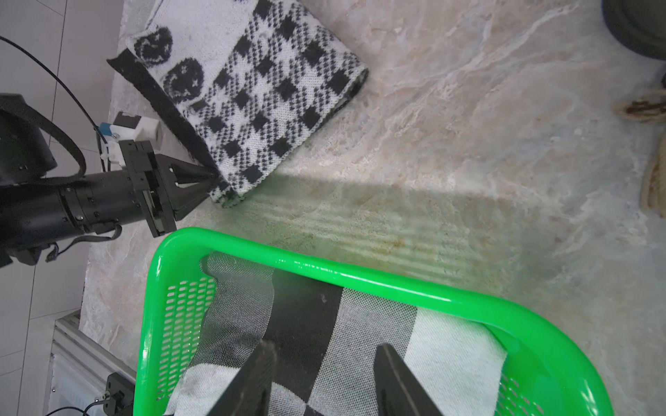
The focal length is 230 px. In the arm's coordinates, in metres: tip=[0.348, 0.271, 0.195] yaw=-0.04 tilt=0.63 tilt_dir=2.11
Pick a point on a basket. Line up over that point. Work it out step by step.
Basket: at (396, 285)
Where the gripper would land: (370, 293)
Error right in the image ≈ 0.020 m
Error up in the image ≈ 0.008 m
Image right, in the arm's axes = (cos(yaw), sin(yaw)) = (cos(-0.04), sin(-0.04)) = (0.999, -0.040)
Image up, in the arm's axes = (-sin(yaw), cos(yaw)) = (0.040, 0.999)
Move = error right * image right + error up * image up = 0.020 * (0.999, -0.040) + 0.008 * (0.040, 0.999) = (0.020, 0.007) m
New position = tip + move = (0.348, 0.271) + (0.020, 0.007) = (0.368, 0.278) m
Distance to move = sqrt(0.020^2 + 0.007^2) = 0.021 m
Lined up before the move (within 0.02 m)? 0.021 >= 0.02, so no
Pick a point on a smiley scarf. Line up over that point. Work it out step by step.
Smiley scarf: at (267, 97)
Where the gripper would land: (370, 293)
Error right in the image ≈ -0.146 m
Error up in the image ≈ 0.203 m
Image right, in the arm's axes = (cos(yaw), sin(yaw)) = (cos(-0.04), sin(-0.04)) = (0.999, -0.040)
Image up, in the arm's axes = (-sin(yaw), cos(yaw)) = (0.040, 0.999)
Move = error right * image right + error up * image up = -0.146 * (0.999, -0.040) + 0.203 * (0.040, 0.999) = (-0.138, 0.209) m
New position = tip + move = (0.348, 0.271) + (-0.138, 0.209) = (0.210, 0.480) m
Distance to move = sqrt((-0.138)^2 + 0.209^2) = 0.250 m
Lined up before the move (within 0.02 m)? 0.250 >= 0.02, so no
